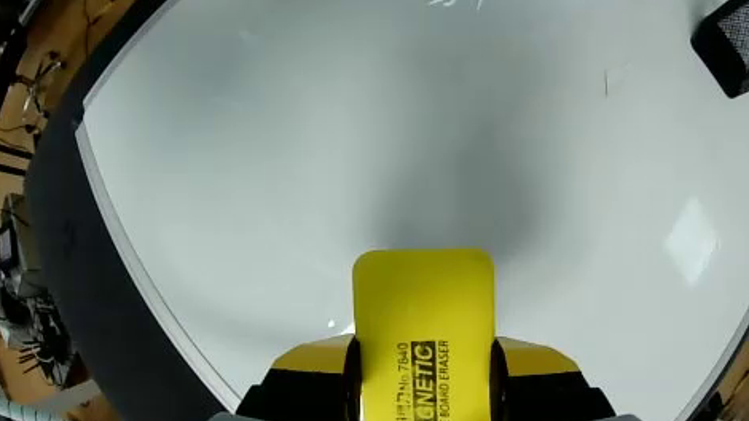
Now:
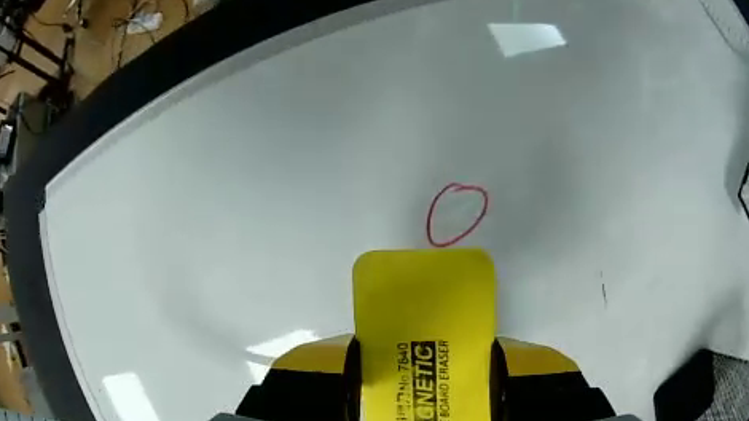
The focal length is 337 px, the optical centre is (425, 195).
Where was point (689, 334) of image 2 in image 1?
[684, 5]
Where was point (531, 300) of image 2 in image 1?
out of view
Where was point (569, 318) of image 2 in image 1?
out of view
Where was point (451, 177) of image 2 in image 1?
out of view
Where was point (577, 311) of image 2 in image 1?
out of view
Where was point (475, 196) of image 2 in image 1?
out of view
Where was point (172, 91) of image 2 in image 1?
out of view
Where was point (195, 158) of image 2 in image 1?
out of view
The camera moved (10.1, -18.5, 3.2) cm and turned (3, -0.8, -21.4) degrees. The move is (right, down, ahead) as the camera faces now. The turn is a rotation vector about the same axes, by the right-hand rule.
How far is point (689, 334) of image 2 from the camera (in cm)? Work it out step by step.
Same point in image 1: (684, 5)
Lens distortion: too large to triangulate
Depth by eye ≈ 19.4 cm
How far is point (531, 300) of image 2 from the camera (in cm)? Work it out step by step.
Same point in image 1: out of view, so can't triangulate
Depth by eye ≈ 18.9 cm
